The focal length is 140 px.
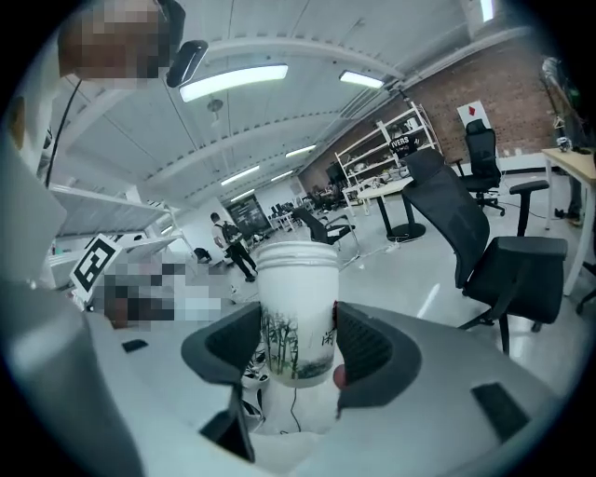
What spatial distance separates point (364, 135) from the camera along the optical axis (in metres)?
3.820

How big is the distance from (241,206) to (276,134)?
347.7cm

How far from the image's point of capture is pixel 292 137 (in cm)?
378.1

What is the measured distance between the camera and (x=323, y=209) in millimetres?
5971

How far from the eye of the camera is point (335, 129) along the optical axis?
169.72 inches

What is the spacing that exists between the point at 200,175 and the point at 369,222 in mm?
4314

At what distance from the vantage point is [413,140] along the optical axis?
214.0 centimetres

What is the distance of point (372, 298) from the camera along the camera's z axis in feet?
3.725

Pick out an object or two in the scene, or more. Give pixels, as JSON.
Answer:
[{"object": "cup", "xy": [296, 311]}]

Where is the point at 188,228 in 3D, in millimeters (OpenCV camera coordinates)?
(-4266, -268, 4643)

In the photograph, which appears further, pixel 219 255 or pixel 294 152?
pixel 219 255

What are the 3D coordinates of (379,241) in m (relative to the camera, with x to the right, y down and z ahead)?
(1.217, 0.092, 1.928)

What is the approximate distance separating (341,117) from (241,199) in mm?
4888

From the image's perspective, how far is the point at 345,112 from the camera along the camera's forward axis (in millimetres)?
3157

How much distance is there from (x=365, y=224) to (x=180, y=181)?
4448 mm

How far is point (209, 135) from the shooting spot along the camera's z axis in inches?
80.60

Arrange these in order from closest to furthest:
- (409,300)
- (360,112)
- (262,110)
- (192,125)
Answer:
(409,300) < (192,125) < (262,110) < (360,112)

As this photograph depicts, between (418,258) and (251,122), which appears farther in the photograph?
(251,122)
